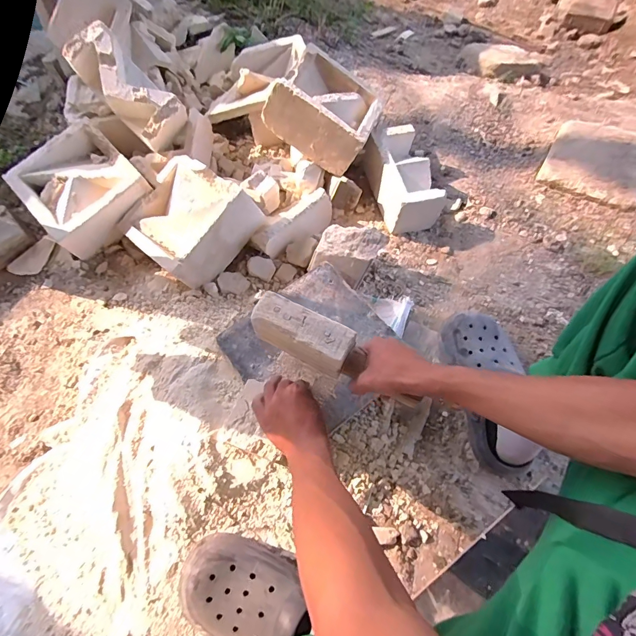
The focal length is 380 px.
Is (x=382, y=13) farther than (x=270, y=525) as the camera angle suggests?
Yes

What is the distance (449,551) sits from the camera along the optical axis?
0.57m

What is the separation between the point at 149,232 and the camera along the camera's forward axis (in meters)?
0.74

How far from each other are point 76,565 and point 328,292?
543mm

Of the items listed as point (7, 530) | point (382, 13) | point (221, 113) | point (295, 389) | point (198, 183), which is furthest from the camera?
point (382, 13)

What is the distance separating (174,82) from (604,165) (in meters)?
0.98

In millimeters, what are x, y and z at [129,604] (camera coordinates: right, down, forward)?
(-247, 375, 497)

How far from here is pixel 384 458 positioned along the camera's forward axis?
0.61 metres

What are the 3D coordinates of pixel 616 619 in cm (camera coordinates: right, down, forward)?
(19.3, 19.6, 24.4)

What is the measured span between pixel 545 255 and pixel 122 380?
830 millimetres

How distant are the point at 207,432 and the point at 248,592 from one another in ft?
0.69

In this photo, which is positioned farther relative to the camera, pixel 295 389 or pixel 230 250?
pixel 230 250

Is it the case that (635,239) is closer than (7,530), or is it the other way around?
(7,530)

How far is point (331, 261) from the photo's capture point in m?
0.71

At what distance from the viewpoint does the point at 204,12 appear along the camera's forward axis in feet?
3.59

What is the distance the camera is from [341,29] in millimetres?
1096

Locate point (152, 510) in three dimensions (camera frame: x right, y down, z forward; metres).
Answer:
(-0.230, 0.269, 0.530)

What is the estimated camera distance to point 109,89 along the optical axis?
0.70 meters

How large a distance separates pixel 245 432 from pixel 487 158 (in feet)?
2.67

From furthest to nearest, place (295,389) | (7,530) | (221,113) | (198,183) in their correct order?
(221,113) > (198,183) > (7,530) > (295,389)

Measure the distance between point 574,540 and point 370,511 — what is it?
0.985 feet

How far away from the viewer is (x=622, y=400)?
320 millimetres

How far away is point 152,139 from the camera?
0.75 m
